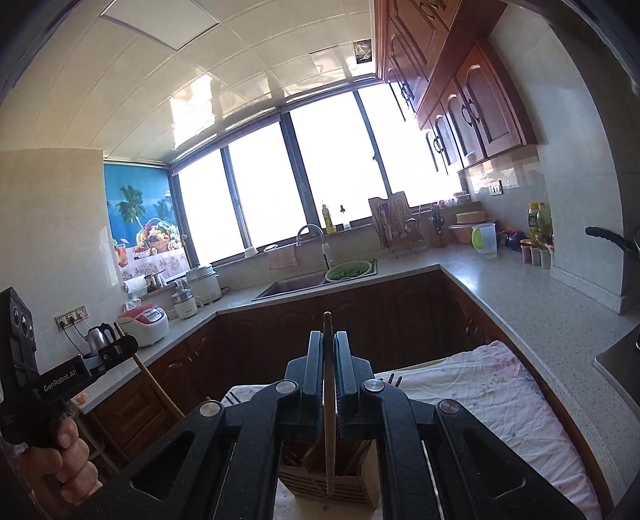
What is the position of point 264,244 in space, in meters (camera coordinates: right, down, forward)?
(-0.550, -0.273, 2.187)

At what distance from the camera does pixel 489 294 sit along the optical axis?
68.0 cm

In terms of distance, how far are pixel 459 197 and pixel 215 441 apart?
197.8 centimetres

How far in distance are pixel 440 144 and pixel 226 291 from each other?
6.694ft

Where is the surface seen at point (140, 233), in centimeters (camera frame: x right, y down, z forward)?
(-159.7, -35.4, 167.5)

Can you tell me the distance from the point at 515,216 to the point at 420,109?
0.84 metres

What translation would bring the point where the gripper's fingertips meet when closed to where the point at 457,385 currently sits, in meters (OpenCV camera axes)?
(0.286, 0.204, 0.310)

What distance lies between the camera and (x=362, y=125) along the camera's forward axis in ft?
5.82

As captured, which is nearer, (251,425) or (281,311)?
(251,425)

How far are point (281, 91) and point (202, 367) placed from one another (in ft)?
6.99

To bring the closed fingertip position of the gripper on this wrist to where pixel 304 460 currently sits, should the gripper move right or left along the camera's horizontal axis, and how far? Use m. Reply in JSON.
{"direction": "left", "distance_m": 0.026}

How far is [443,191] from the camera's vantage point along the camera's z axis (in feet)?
5.64

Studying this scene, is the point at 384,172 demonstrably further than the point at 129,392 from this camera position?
Yes

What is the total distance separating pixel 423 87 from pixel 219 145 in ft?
6.22

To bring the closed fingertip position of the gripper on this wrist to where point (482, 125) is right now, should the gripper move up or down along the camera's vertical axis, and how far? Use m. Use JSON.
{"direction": "up", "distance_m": 0.646}

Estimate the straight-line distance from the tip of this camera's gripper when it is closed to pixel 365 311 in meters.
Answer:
1.25

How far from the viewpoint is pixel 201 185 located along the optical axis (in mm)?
2153

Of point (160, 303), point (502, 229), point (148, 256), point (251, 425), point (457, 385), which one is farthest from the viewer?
point (148, 256)

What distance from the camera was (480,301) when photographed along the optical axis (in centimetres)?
67.1

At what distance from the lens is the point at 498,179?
117.0cm

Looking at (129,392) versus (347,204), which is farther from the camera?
(347,204)

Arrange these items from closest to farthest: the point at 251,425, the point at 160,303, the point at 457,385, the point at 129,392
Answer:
the point at 251,425, the point at 457,385, the point at 129,392, the point at 160,303

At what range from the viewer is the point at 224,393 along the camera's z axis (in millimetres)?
1403

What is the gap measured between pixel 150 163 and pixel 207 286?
1.44 m

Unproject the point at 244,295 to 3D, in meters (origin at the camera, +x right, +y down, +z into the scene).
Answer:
(-0.609, 0.157, 1.793)

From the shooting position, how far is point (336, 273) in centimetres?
158.0

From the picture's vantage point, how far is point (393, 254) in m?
1.65
